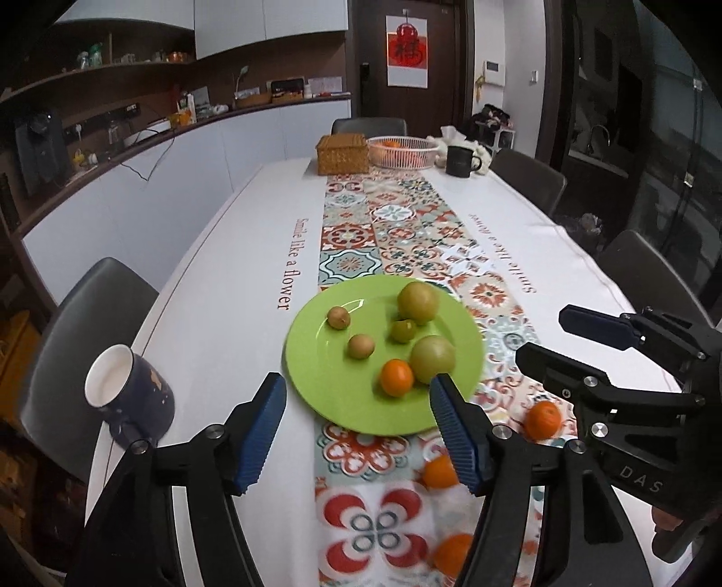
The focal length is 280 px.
Question: Quick check: the orange wider than 0.07 m?
Answer: no

Question: Which is the far one, the orange or the black mug at (460, 160)?
Answer: the black mug

Question: What's farther from the viewpoint: the green plate or the wicker box?
Answer: the wicker box

Question: I want to know how far the dark blue mug at (128, 398) is from the camera. (in m) A rough figure will do.
Answer: about 0.18 m

